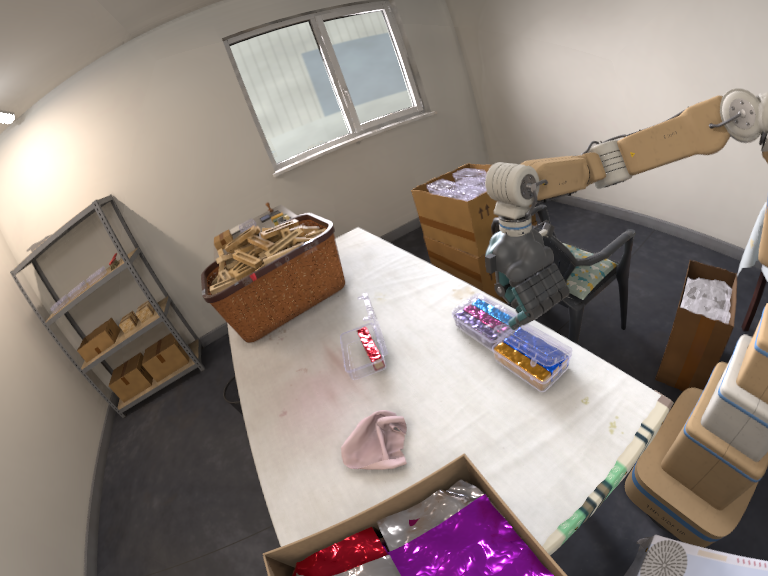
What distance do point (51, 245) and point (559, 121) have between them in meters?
4.500

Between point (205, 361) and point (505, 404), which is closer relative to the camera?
point (505, 404)

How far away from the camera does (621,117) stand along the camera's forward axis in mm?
1906

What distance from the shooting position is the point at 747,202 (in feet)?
4.124

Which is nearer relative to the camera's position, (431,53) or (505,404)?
(505,404)

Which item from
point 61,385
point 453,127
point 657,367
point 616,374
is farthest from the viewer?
point 453,127

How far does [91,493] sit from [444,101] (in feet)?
15.132

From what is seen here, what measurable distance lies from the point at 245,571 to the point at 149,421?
5.429ft

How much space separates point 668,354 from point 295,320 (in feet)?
5.267

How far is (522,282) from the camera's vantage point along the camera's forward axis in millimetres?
553

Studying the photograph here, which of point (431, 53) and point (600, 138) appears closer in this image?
point (600, 138)

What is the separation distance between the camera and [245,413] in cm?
88.1

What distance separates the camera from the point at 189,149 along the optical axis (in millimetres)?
2181

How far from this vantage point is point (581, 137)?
7.713 feet

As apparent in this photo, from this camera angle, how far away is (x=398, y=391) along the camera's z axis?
79.9 cm

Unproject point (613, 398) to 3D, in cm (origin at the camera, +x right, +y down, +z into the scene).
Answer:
(48.4, 23.3, 57.0)

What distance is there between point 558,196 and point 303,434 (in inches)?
30.96

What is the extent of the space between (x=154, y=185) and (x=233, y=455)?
2068 mm

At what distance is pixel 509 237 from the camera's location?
558mm

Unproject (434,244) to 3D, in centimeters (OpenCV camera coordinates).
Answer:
(28.2, -24.3, 185.8)

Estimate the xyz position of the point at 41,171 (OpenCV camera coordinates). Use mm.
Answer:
(-2733, -930, 1564)

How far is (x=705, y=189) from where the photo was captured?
1546 mm

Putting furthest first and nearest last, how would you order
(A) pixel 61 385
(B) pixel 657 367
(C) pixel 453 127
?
(C) pixel 453 127
(A) pixel 61 385
(B) pixel 657 367
